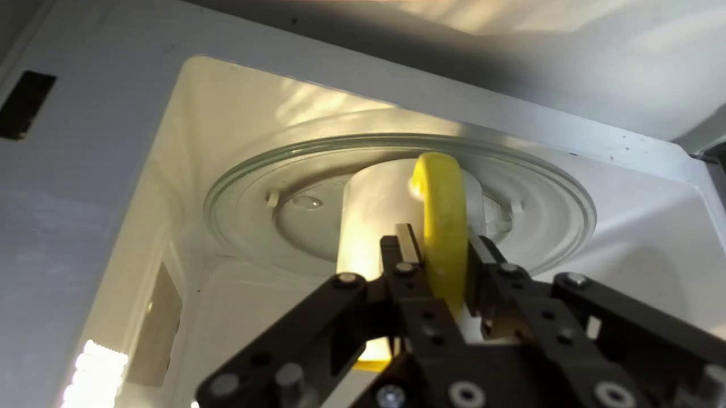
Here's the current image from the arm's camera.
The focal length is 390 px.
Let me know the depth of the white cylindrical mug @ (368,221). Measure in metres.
About 0.192 m.
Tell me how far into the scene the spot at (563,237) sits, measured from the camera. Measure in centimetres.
About 27.0 cm.
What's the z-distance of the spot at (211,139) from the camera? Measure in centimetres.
About 20.1 cm.
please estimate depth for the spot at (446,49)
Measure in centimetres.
About 19.8 cm.
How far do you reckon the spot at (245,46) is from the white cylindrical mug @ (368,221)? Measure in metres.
About 0.096 m.
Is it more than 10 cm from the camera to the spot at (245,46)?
Yes.
